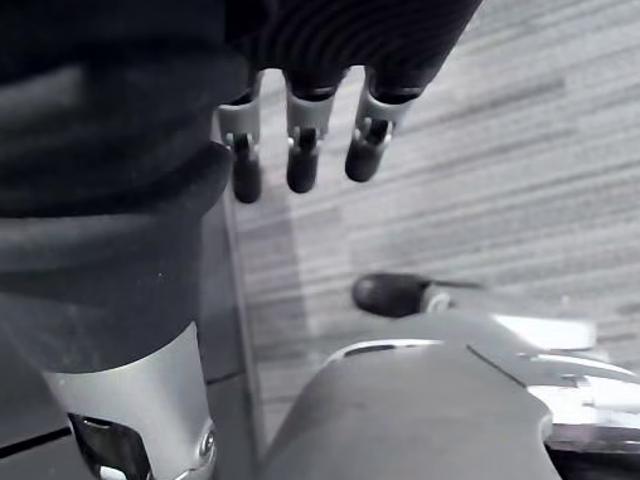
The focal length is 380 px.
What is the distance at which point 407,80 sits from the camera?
0.12 m

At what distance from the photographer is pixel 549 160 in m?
0.54

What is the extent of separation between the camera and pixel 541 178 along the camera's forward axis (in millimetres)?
545

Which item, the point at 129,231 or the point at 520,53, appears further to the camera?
the point at 520,53

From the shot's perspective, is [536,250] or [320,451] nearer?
[320,451]

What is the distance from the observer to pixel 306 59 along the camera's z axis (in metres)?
0.09

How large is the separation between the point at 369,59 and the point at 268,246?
1.805 ft

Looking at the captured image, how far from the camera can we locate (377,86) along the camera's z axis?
12.9cm

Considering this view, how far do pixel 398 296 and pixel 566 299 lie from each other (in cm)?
21.1

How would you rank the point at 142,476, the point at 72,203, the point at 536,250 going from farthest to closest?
1. the point at 536,250
2. the point at 142,476
3. the point at 72,203

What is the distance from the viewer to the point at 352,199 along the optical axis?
23.93 inches

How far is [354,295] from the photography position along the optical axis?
58.5cm

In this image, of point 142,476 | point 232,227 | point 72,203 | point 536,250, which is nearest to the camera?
point 72,203

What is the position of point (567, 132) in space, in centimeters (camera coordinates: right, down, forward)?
(32.6, -14.2, 54.1)

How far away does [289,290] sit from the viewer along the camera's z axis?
0.62m

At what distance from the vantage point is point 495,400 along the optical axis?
112 mm

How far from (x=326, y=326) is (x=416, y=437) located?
51.8 centimetres

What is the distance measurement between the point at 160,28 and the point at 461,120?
23.47 inches

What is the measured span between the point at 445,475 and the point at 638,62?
0.65 metres

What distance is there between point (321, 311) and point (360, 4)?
0.55m

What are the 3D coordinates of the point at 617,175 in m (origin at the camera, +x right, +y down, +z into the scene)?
(0.377, -0.081, 0.521)

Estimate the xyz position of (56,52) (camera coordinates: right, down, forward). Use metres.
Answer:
(-0.027, -0.019, 0.037)

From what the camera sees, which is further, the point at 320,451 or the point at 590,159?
the point at 590,159
